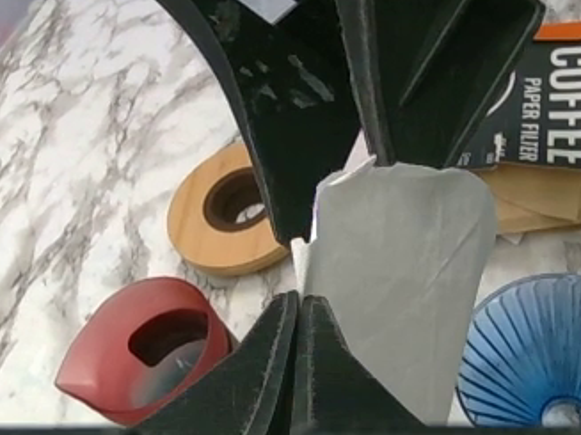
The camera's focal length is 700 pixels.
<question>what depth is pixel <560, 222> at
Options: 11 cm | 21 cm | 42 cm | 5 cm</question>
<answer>42 cm</answer>
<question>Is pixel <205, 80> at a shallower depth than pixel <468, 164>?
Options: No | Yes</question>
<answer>No</answer>
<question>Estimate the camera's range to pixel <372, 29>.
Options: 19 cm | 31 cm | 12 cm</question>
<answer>19 cm</answer>
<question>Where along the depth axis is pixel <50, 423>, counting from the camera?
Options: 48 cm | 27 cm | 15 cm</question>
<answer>48 cm</answer>
